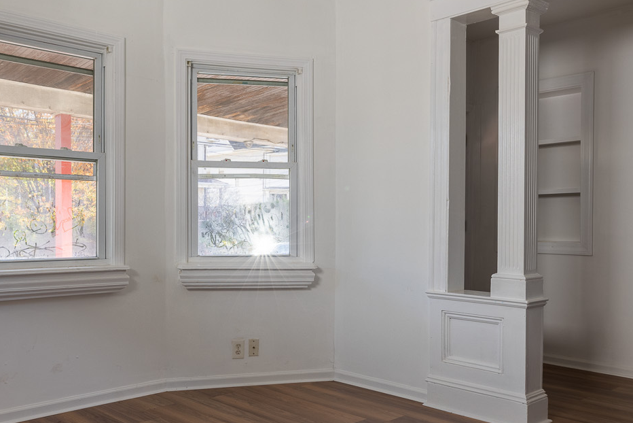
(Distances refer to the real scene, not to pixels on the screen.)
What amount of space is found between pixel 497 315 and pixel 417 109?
1393 mm

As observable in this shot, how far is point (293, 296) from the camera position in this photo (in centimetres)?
449

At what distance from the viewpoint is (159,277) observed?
4.20 meters

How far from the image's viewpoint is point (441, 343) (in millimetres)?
3881

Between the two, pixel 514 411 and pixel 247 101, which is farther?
pixel 247 101

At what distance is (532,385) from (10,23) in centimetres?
361

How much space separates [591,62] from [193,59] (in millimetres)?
3021

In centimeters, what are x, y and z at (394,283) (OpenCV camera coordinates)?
(52, 49, 422)

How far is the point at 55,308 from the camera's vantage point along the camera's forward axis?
3689 mm

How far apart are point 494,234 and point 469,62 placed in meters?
1.56

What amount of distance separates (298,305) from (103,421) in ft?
5.10

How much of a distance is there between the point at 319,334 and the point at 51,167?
84.9 inches

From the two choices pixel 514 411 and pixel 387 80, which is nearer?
pixel 514 411

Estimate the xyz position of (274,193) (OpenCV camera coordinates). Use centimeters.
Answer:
(-31, -12, 452)

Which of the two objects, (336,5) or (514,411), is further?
(336,5)

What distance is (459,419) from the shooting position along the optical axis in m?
3.67

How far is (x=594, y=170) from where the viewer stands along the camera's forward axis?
16.1ft

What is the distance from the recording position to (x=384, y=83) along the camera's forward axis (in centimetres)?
431

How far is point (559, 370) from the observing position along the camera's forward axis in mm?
4915

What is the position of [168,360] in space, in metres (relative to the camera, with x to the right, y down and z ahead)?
(-1.02, 1.03, 4.23)

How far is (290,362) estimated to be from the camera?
4.48 m
